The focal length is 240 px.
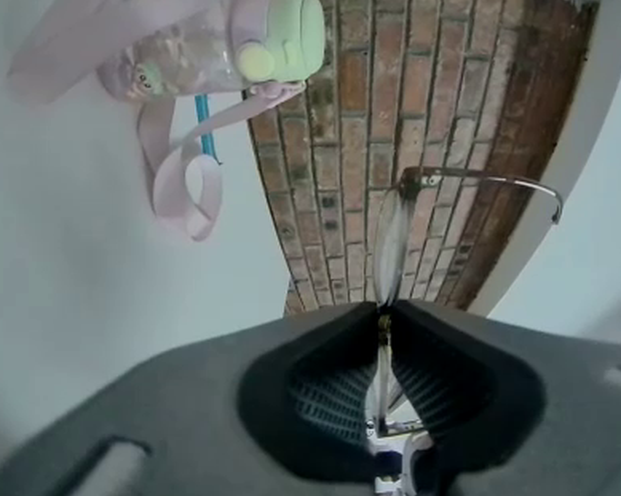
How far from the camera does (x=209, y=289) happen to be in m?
0.407

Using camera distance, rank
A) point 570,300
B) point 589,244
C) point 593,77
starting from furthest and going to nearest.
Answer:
point 570,300 → point 589,244 → point 593,77

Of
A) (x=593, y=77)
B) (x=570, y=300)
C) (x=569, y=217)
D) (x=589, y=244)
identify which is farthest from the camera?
(x=570, y=300)

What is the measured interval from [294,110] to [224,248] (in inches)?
11.11

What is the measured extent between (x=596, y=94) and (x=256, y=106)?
0.573m

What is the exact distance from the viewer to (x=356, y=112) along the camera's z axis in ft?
1.329

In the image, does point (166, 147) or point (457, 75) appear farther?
point (457, 75)

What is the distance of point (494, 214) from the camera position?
1.861 ft

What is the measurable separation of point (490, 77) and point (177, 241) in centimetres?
60.1

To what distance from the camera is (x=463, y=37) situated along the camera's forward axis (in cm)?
25.7

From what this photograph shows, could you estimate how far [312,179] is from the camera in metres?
0.538

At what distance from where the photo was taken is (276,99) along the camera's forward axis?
17.5cm

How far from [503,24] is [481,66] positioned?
0.094 metres

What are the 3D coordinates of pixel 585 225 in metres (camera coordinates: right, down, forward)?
(0.679, -0.010, 0.363)

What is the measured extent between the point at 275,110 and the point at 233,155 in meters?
0.116

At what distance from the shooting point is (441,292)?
931 millimetres

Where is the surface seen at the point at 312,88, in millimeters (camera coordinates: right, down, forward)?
(-12, -285, 383)

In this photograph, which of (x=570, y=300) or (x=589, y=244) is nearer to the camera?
(x=589, y=244)

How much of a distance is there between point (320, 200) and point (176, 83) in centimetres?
44.3

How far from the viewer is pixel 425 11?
244 mm

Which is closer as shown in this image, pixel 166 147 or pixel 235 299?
pixel 166 147

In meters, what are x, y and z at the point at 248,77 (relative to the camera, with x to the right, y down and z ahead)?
(-0.047, -0.106, 0.135)

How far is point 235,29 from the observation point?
115 mm
